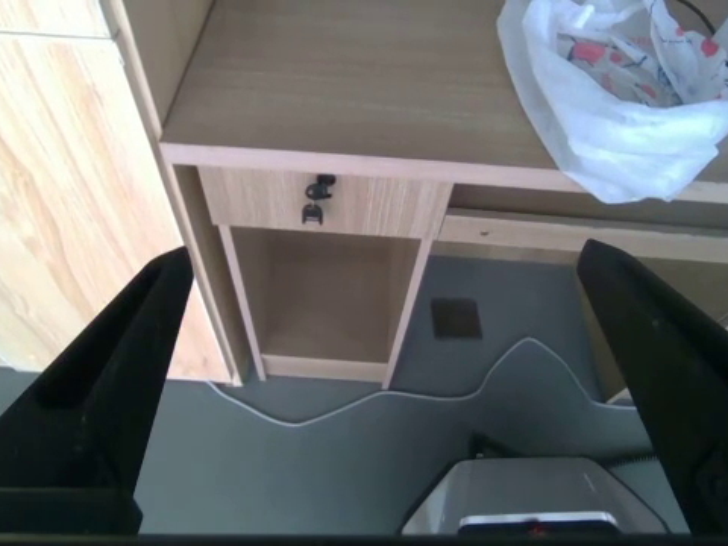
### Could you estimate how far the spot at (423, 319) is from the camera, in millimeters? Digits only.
1261

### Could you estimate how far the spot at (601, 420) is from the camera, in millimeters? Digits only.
1145

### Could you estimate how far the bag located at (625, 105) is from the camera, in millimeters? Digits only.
476

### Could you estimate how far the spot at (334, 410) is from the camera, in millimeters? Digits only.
1109

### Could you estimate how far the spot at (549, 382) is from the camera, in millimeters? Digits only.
1188

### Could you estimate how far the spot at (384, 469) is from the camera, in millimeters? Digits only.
1045

